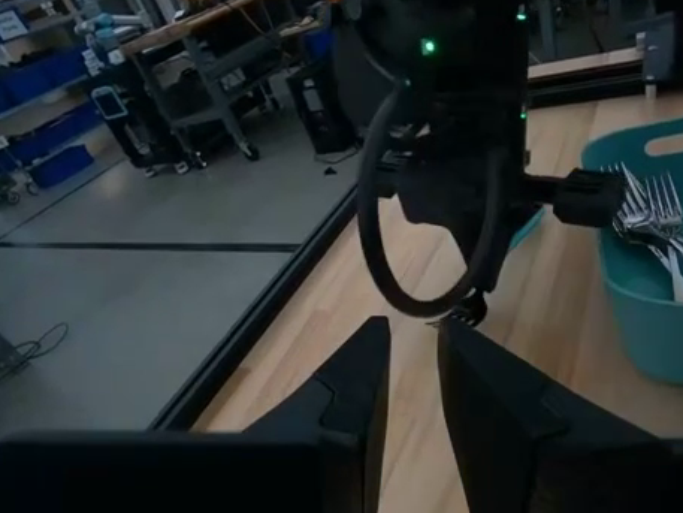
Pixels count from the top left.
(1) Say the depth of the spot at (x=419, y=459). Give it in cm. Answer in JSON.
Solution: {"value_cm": 29.7}
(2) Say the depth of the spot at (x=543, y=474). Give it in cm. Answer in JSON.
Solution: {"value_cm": 5.6}
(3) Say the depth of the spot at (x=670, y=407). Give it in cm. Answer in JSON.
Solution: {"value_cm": 26.3}
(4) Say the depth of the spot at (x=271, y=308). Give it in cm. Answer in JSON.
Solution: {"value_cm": 47.9}
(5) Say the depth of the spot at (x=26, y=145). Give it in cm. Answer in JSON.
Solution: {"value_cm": 490.5}
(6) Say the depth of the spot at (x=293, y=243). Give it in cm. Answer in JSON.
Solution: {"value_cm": 241.1}
